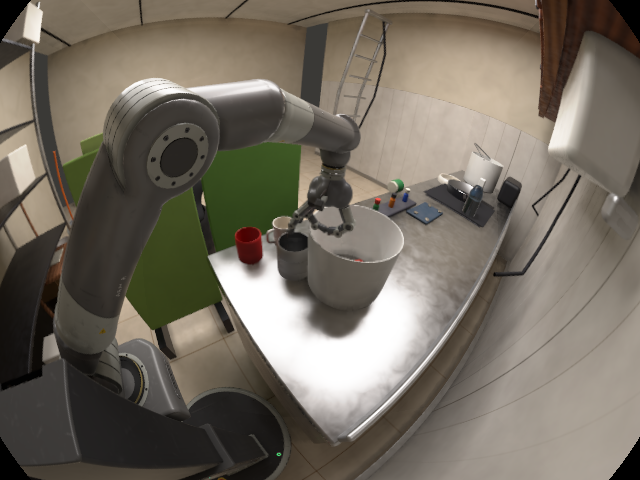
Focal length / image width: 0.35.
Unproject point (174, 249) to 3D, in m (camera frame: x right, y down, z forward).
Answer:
(-0.788, 0.051, 1.053)

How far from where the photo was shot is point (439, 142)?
2.681 m

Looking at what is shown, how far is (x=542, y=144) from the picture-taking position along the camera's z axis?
153.8cm

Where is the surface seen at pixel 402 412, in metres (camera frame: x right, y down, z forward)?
(0.538, 1.126, 1.109)

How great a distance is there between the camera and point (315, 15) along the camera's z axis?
2.689 meters

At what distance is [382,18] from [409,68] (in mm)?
890

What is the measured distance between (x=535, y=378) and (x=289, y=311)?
862 mm

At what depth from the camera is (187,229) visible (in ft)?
3.451

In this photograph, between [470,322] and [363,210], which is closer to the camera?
[363,210]

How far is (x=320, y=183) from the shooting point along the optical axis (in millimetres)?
532

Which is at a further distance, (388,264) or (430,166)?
(430,166)

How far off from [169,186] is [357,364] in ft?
1.982

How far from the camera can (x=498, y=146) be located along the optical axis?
2.029 m

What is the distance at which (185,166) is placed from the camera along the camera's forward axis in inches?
6.33

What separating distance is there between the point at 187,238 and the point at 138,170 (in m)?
1.115

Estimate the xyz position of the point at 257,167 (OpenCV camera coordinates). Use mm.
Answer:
(-349, -405, 1190)

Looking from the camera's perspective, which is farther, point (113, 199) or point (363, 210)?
point (363, 210)

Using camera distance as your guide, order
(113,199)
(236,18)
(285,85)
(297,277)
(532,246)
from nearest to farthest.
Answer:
(113,199), (297,277), (532,246), (236,18), (285,85)

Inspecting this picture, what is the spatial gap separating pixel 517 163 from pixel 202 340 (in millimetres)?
3699

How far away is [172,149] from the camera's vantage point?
13.9 cm

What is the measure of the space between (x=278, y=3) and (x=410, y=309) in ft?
14.357

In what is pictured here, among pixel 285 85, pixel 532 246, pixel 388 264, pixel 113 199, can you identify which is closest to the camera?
pixel 113 199

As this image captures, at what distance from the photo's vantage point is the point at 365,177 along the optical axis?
401.3cm
